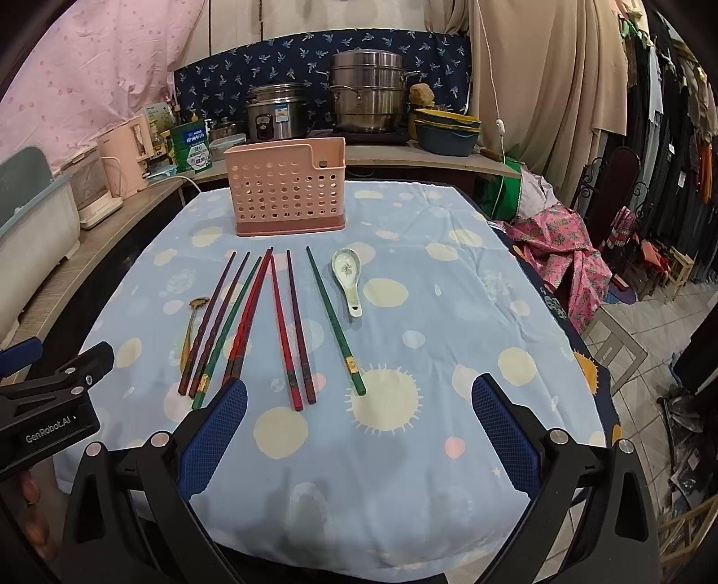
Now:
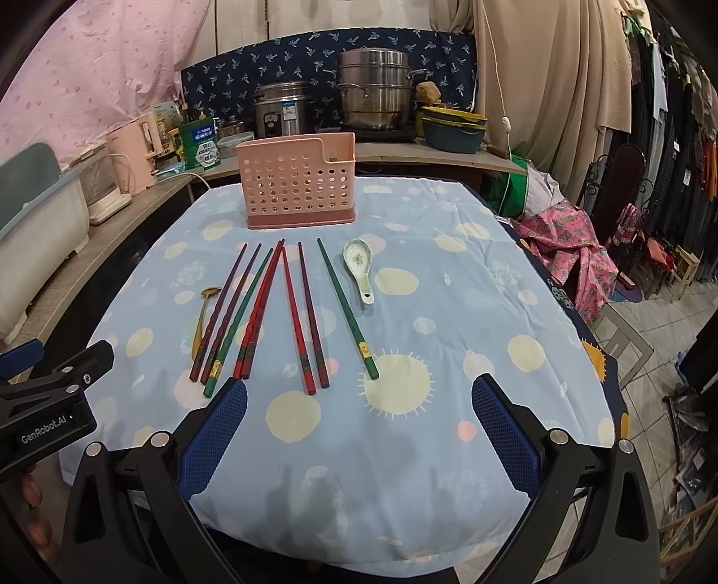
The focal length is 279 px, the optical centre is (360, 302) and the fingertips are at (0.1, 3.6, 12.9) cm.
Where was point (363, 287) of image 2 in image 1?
[352, 299]
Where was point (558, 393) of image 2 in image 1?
[549, 407]
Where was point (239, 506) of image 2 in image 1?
[231, 518]
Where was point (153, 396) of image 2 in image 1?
[144, 407]
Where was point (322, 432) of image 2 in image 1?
[310, 448]
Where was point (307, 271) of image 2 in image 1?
[295, 281]
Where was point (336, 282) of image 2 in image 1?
[324, 293]
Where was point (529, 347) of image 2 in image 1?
[521, 360]
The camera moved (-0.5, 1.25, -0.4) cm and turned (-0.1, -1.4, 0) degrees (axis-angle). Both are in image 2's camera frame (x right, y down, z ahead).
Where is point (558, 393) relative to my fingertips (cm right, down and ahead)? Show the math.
Match in image 1: (549, 407)
Lens distortion: too large to triangulate
Depth by eye ≈ 21.4 cm
Right of the camera ≈ 19.7 cm
Down from the camera ≈ 9.1 cm
From the fingertips = (right, down, depth) − fingertips = (19.7, 9.1, 21.4) − (0.1, 3.6, 12.9) = (19.6, 5.5, 8.5) cm
Would the fingertips close on that exact spot? no
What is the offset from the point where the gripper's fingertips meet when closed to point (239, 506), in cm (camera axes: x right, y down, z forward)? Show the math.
Match in image 1: (231, 518)
Lens distortion: too large to triangulate
Depth by eye ≈ 15.1 cm
Right of the camera ≈ -9.1 cm
Down from the camera ≈ 15.3 cm
From the fingertips = (right, down, depth) − fingertips = (-9.1, 15.3, 15.1) − (0.1, 3.6, 12.9) = (-9.2, 11.7, 2.2) cm
Would the fingertips close on that exact spot? no
